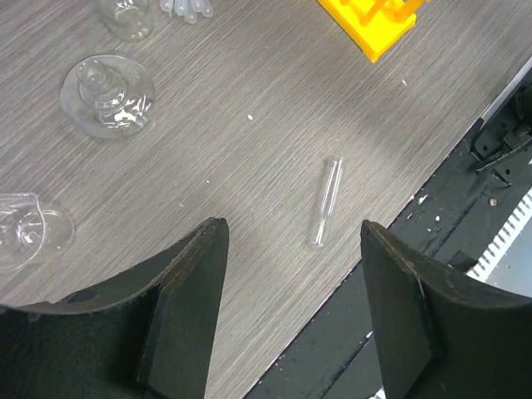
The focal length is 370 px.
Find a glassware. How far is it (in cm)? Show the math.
Pixel: (107, 91)
Opposite edges: (107, 53), (107, 137)
Apparent size = 137 - 53 = 84 px
True size ~ 7.2 cm
Depth = focal length * true size / apparent size = 370 * 7.2 / 84 = 31.7 cm
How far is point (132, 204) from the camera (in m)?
0.354
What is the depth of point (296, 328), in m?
0.374
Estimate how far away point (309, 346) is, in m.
0.374
